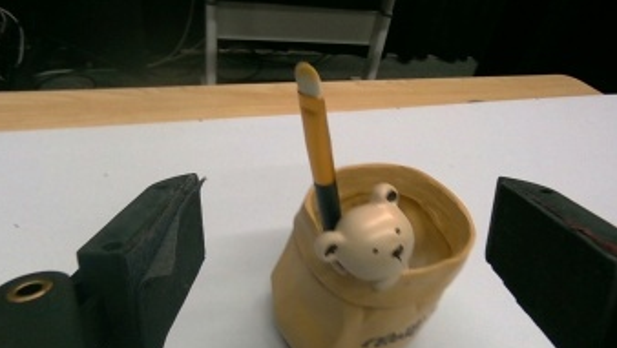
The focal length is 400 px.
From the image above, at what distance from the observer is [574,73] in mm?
1379

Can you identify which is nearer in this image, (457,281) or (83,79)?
(457,281)

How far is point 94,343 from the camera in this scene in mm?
62

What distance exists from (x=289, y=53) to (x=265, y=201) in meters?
1.94

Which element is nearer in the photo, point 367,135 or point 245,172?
point 245,172

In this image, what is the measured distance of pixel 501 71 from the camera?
144.5 cm

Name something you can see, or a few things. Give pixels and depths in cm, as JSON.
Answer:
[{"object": "cup", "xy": [336, 321], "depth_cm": 16.3}, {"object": "orange-and-black brush handle", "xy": [316, 148], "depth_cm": 11.5}]

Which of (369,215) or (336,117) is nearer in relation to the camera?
(369,215)

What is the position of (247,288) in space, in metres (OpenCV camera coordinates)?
(-0.034, 0.064, 0.220)

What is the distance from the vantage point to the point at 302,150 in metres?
0.33

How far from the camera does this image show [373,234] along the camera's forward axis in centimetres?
12.9

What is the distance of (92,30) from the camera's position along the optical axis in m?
1.44

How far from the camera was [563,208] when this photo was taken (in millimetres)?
82

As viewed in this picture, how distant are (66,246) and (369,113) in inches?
10.97

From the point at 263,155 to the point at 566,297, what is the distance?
256 millimetres

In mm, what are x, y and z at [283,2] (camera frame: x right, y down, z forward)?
(-99, -685, 1590)

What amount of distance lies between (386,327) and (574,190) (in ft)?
0.90

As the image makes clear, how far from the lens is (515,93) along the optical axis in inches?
21.14
